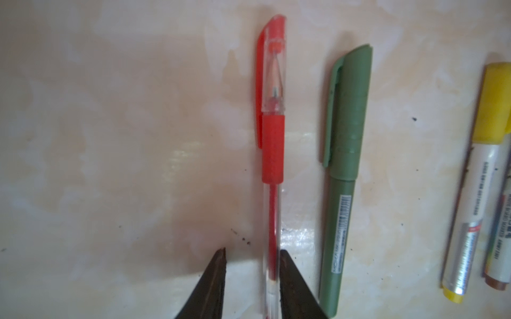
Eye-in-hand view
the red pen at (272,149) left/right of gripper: right
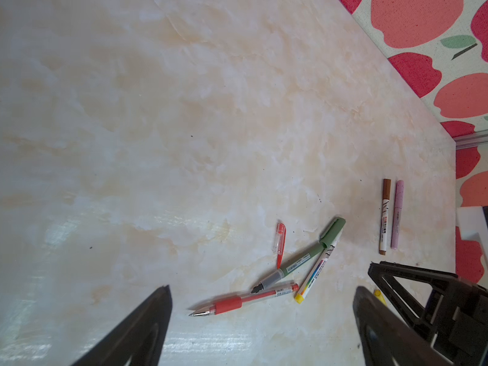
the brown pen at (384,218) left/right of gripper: right
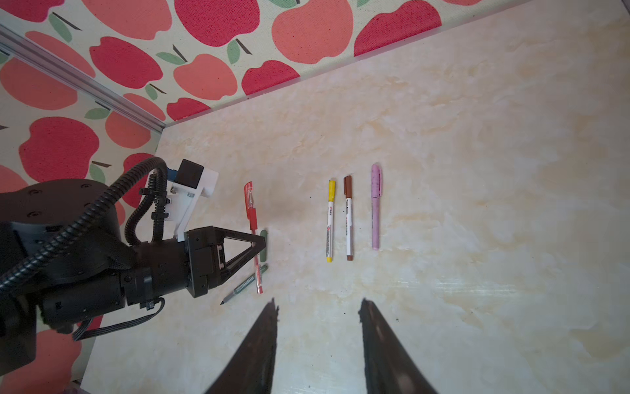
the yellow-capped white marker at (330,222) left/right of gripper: right
